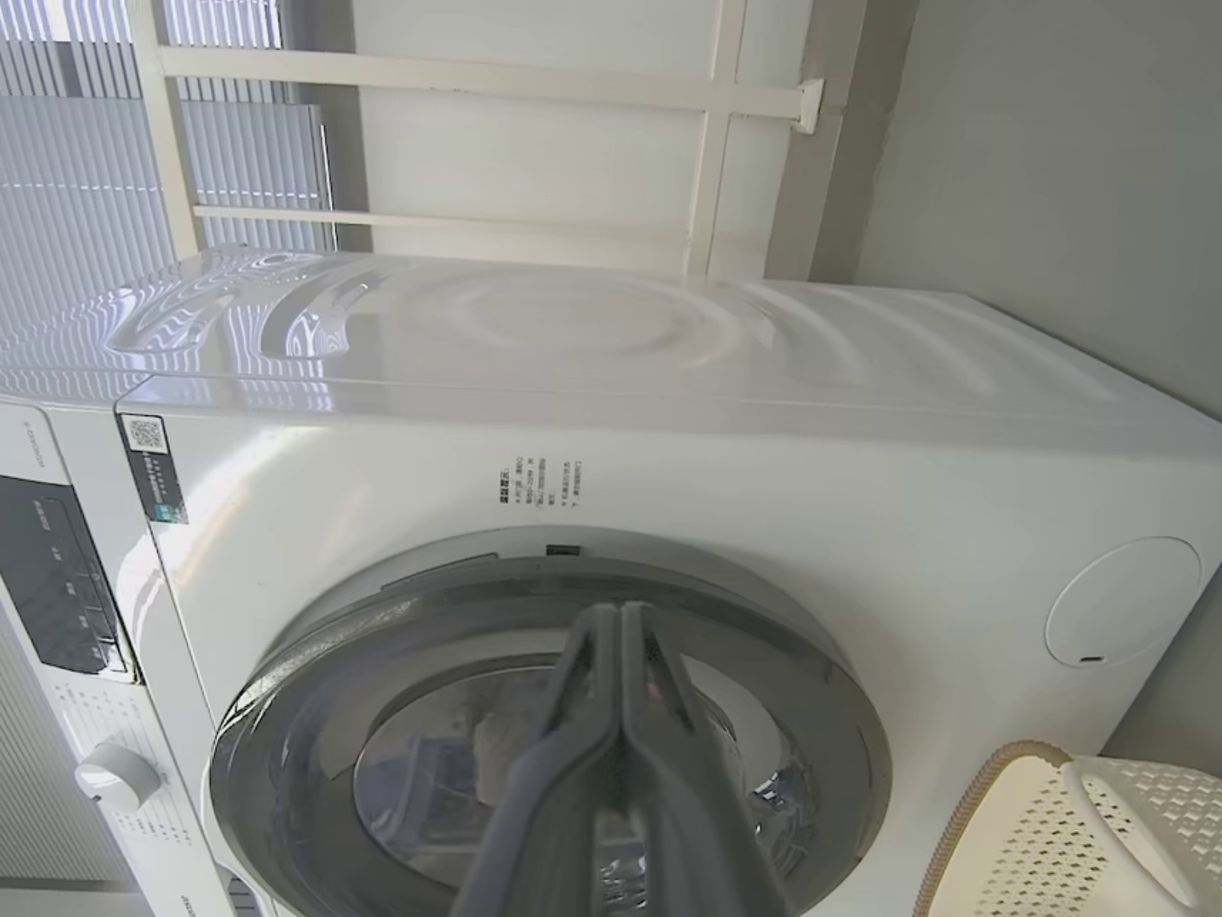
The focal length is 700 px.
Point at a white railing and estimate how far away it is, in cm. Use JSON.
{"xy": [716, 94], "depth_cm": 92.5}
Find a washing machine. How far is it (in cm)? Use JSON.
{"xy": [317, 468], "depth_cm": 36.9}
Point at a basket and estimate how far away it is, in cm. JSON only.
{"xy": [1090, 914], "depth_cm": 53.4}
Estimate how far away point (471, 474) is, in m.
0.374
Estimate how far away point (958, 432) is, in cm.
39.2
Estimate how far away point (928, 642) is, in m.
0.448
